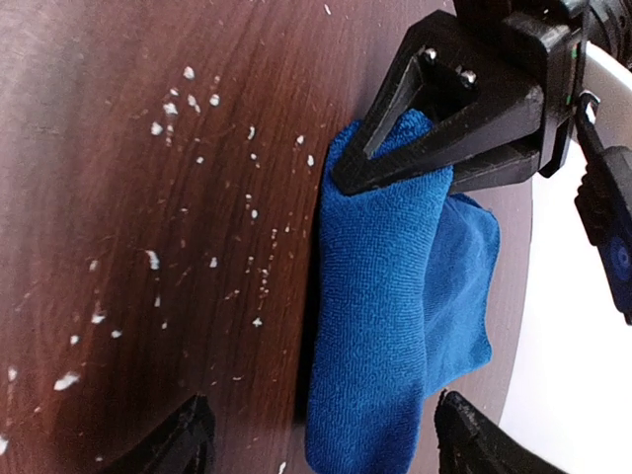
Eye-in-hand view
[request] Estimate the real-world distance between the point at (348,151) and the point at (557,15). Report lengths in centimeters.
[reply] 9.4 centimeters
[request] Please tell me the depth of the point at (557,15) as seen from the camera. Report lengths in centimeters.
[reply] 7.0 centimeters
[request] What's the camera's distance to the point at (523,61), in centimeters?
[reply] 8.4 centimeters
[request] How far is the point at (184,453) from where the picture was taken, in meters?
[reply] 0.070 meters
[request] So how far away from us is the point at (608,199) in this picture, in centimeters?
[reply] 8.2 centimeters
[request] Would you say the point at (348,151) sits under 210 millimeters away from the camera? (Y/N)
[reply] Y
